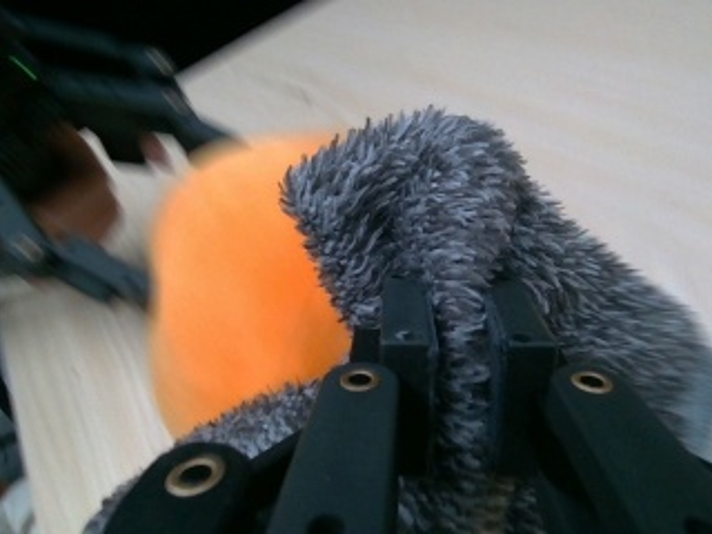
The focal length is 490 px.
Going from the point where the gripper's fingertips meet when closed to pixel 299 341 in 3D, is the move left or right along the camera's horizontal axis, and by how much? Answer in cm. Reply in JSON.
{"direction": "left", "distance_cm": 3.2}

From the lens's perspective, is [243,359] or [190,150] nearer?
[243,359]

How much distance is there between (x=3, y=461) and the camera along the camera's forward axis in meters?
1.165

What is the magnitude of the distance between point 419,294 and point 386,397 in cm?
2.8

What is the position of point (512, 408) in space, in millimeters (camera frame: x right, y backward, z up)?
(24, -73, -22)

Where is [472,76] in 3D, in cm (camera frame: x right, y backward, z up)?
(8.3, -33.5, 13.4)

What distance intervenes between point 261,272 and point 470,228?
2.51 inches

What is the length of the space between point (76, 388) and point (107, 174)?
107 millimetres

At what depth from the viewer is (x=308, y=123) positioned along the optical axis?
1.191ft

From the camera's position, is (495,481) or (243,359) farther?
(243,359)

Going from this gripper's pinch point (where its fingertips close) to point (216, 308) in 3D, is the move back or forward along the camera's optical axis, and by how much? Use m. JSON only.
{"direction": "forward", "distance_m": 0.024}

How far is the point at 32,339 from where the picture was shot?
0.955 feet

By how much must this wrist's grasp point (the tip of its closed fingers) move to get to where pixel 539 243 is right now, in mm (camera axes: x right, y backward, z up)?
(25, -1, 12)

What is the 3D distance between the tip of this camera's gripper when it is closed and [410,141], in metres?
0.039

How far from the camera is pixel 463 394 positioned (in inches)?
3.21

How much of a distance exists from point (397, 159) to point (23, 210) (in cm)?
13.8

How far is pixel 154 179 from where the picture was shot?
379 millimetres

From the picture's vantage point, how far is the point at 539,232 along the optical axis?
115mm

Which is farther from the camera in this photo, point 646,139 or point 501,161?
point 646,139

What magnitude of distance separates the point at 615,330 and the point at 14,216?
0.619 ft

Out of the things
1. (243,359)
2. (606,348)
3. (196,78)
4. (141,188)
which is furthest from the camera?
(196,78)

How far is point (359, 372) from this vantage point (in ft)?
0.232

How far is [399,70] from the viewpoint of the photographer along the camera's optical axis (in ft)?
1.238

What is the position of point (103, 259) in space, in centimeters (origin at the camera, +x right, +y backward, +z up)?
(-8.5, -17.2, 0.3)

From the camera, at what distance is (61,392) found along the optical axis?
0.252 m

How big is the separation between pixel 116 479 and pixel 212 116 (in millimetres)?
311

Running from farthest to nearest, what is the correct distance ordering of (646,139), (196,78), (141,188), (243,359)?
(196,78)
(141,188)
(646,139)
(243,359)
